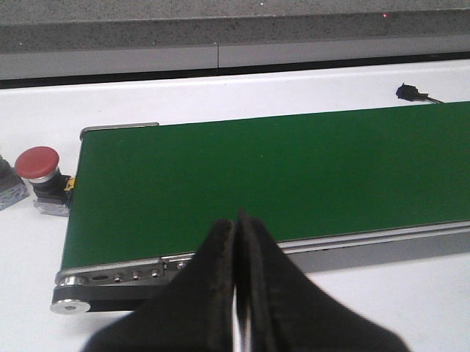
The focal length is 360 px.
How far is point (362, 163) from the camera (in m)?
0.358
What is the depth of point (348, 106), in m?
0.516
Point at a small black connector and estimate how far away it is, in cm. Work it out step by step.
Position in the image: (407, 92)
Opposite edges: (397, 90), (441, 101)
Apparent size = √((441 − 397)² + (101 − 90)²) = 45 px
Real size ≈ 6.6 cm
Depth = focal length × real size ÷ apparent size = 360 × 6.6 ÷ 45 = 52.8 cm
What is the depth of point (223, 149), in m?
0.365
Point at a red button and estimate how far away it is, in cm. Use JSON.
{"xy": [38, 161], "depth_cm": 33.7}
